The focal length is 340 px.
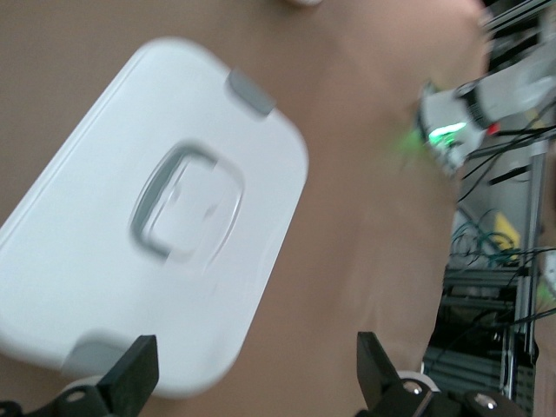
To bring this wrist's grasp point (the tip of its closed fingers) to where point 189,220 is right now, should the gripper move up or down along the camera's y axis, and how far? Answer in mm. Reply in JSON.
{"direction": "up", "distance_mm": 54}

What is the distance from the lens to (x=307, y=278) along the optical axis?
61.6 centimetres

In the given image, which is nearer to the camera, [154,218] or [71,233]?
[71,233]

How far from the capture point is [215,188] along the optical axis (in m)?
0.38

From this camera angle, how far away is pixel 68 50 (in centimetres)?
43.8

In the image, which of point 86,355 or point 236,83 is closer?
point 86,355

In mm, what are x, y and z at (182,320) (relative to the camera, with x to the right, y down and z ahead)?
(-97, 106, 331)

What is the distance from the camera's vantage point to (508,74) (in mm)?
780

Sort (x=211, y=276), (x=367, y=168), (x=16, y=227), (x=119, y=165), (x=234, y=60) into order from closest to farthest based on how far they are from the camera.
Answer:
(x=16, y=227)
(x=119, y=165)
(x=211, y=276)
(x=234, y=60)
(x=367, y=168)

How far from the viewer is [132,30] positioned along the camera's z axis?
49.2 cm

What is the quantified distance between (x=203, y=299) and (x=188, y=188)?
0.12 metres

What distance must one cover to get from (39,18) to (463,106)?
882mm

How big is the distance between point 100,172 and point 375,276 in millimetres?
590

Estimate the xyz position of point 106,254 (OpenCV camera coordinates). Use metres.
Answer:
(-0.157, 0.038, 0.301)

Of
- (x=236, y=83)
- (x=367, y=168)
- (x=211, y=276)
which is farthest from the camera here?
(x=367, y=168)

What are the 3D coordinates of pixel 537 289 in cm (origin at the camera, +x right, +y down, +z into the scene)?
(89.0, 26.9, 115.8)

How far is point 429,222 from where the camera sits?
88.8 centimetres

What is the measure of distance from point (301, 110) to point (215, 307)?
0.45 metres

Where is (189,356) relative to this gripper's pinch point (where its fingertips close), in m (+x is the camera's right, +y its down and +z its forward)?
(-0.079, 0.080, 0.165)

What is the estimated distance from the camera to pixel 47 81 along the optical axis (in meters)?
0.42

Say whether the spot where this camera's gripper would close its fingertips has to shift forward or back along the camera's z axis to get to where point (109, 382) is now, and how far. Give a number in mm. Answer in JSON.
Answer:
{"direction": "back", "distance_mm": 50}

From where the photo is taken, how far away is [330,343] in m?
0.62

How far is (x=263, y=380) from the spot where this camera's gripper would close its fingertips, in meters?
0.42

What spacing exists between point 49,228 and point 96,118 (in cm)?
10.8

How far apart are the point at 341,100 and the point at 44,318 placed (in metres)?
0.67

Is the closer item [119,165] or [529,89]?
[119,165]

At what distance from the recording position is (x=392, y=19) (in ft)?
3.06
